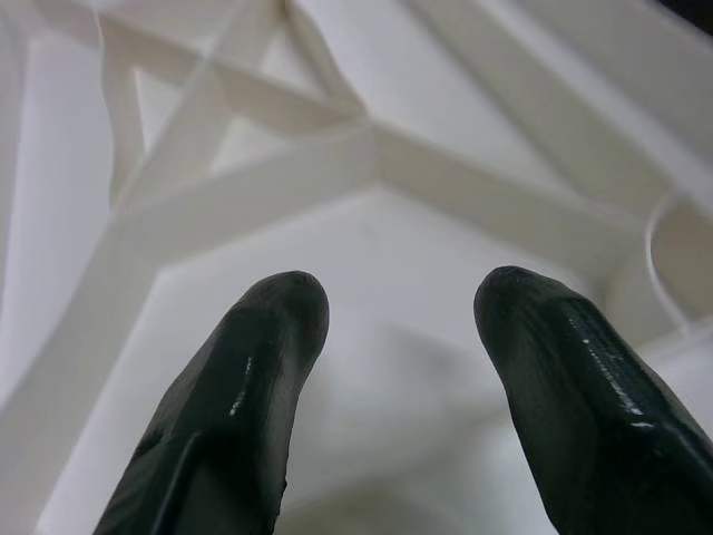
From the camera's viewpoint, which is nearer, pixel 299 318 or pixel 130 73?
pixel 299 318

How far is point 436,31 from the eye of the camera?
0.228m

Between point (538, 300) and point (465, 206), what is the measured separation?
0.308 feet

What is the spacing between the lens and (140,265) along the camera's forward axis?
6.37 inches

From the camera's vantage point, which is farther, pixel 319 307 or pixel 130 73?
pixel 130 73

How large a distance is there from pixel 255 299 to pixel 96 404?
0.098 metres

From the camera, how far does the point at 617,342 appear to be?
6.5 cm

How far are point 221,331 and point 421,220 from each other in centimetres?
11.0

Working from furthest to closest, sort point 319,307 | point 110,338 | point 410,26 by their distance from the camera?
point 410,26 → point 110,338 → point 319,307

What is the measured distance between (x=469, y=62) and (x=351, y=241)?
0.373 ft

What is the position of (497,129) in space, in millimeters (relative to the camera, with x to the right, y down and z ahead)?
(56, -56, 184)

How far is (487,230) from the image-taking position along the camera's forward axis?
162mm

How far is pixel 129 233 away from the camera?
16.0 centimetres

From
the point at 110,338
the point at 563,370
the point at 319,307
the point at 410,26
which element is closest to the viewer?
the point at 563,370

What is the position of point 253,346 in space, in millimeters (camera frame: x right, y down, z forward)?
(-16, 12, 67)

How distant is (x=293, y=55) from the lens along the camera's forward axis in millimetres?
236

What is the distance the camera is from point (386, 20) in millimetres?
237

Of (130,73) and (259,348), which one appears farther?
(130,73)

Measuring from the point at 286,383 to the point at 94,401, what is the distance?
0.345 ft

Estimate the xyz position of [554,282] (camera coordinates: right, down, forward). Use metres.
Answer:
(0.036, 0.003, 0.082)

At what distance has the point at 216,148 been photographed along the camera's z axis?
0.652ft

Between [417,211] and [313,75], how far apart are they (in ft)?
0.329

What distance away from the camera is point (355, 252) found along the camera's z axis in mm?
161
